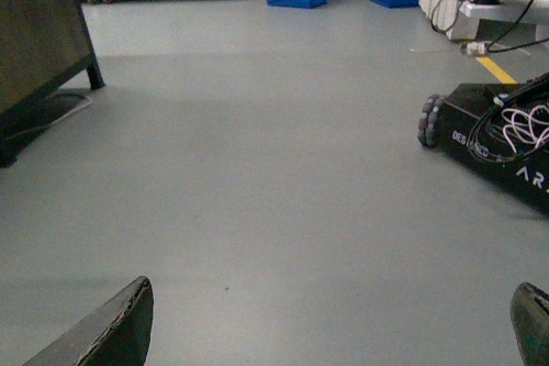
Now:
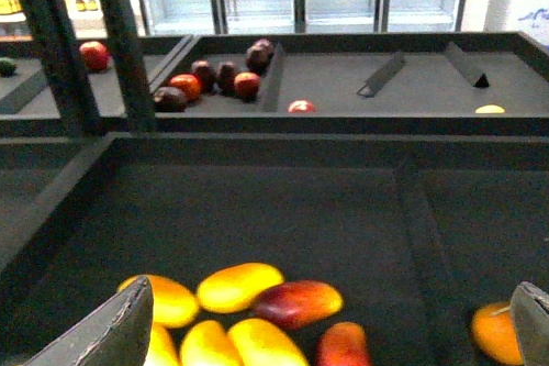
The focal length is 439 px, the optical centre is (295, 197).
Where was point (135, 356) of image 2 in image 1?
on the gripper
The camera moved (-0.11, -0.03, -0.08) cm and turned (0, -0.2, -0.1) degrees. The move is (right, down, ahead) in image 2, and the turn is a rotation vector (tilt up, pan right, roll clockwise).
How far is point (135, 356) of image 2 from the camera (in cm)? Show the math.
In image 1: it moves with the camera, so can't triangulate
Depth ~ 8.9 cm
